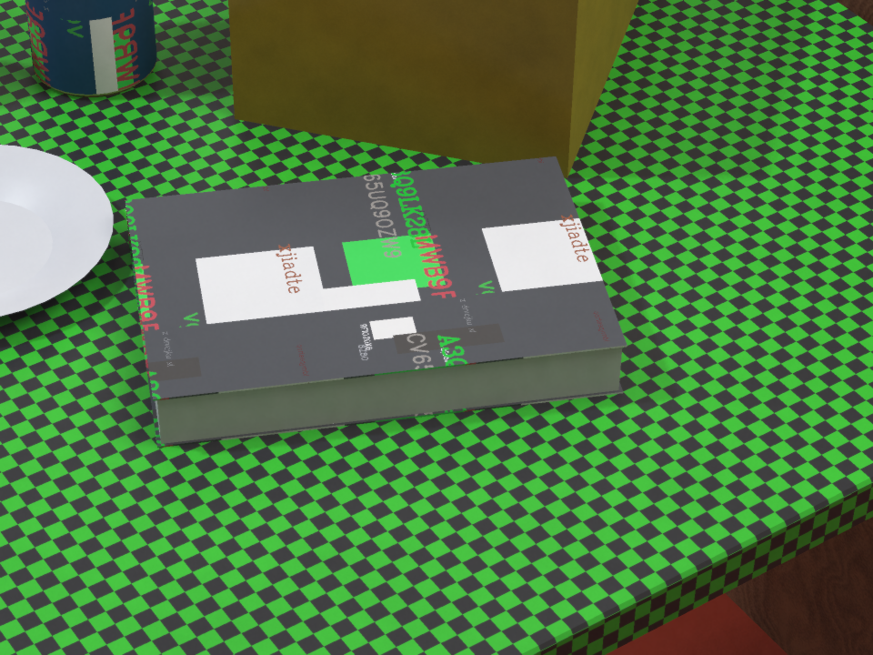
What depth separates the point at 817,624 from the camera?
2.069 meters

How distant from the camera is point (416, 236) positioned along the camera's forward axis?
1.232 m

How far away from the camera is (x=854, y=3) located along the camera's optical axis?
171.7 centimetres

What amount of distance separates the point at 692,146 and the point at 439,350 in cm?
26.5

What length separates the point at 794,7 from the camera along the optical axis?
1.465 meters

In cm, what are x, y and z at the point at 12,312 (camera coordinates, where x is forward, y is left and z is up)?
(120.5, 21.9, 0.8)

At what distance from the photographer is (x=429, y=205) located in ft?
4.112

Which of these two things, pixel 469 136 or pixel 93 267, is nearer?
pixel 93 267

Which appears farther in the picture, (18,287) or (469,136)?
(469,136)

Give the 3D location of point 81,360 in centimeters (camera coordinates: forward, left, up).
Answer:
(120.3, 18.3, -1.7)

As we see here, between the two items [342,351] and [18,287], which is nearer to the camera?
[342,351]

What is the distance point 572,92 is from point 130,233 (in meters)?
0.256

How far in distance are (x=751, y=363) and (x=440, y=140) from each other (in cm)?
24.0

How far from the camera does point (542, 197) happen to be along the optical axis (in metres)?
1.260

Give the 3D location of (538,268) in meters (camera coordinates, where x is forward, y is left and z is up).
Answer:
(1.213, -0.053, 0.030)

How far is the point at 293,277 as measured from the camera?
1.205 m

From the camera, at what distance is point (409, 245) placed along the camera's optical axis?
4.026 feet

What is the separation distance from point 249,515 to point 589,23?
36.1 cm

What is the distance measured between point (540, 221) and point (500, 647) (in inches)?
10.83

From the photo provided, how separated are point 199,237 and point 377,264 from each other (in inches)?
3.79

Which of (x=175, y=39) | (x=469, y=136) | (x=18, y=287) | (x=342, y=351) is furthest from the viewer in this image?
(x=175, y=39)

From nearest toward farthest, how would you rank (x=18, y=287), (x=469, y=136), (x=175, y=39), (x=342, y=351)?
(x=342, y=351) < (x=18, y=287) < (x=469, y=136) < (x=175, y=39)

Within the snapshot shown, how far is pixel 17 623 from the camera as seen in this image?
106.5cm
